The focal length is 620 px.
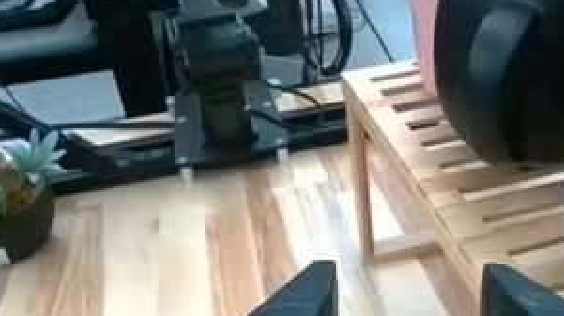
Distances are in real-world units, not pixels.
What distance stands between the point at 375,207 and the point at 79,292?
0.920 feet

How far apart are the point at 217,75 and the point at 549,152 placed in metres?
0.468

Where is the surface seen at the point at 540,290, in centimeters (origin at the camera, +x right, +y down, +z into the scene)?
(3.8, 1.9, 8.7)

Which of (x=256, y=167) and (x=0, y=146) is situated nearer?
(x=0, y=146)

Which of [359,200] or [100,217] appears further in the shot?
[100,217]

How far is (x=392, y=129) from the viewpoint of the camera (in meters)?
0.374

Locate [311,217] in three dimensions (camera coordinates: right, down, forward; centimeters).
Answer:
(3.1, 5.9, 61.4)

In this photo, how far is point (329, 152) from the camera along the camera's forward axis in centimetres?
72.6

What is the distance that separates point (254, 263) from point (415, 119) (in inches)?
9.52

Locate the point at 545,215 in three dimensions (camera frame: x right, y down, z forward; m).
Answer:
(0.121, 0.026, 0.273)

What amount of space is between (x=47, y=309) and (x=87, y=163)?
8.22 inches

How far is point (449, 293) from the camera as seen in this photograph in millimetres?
485

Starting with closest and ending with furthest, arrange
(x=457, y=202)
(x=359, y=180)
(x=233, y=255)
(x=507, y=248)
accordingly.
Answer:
1. (x=507, y=248)
2. (x=457, y=202)
3. (x=359, y=180)
4. (x=233, y=255)

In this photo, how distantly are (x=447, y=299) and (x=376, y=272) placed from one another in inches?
2.67

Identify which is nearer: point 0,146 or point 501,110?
point 501,110

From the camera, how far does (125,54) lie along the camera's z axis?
42.10 inches

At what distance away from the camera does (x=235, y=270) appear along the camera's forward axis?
1.824 ft

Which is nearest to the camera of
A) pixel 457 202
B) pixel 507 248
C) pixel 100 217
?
pixel 507 248

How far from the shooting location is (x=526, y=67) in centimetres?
25.2

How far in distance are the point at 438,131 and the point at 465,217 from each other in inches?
3.57

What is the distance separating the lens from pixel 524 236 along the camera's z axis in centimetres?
26.3

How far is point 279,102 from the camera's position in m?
0.860

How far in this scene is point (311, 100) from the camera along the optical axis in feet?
2.780
